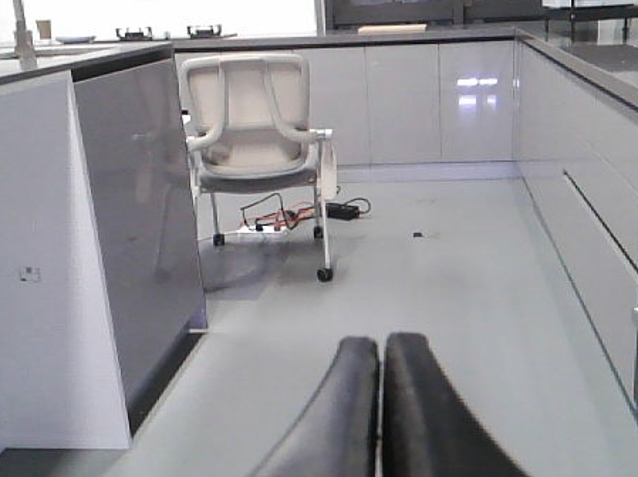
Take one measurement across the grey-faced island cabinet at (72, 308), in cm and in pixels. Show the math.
Actual size ≈ 92.8 cm
Endpoints: (72, 60), (72, 447)
Size in the image = 447 - 60 = 387 px
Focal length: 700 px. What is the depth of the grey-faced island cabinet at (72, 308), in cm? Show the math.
Depth = focal length * actual size / size in the image = 700 * 92.8 / 387 = 167.9 cm
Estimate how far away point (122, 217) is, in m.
1.695
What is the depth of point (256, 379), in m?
1.962
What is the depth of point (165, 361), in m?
1.961
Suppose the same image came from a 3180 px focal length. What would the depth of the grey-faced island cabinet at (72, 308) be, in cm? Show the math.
Depth = focal length * actual size / size in the image = 3180 * 92.8 / 387 = 762.5 cm
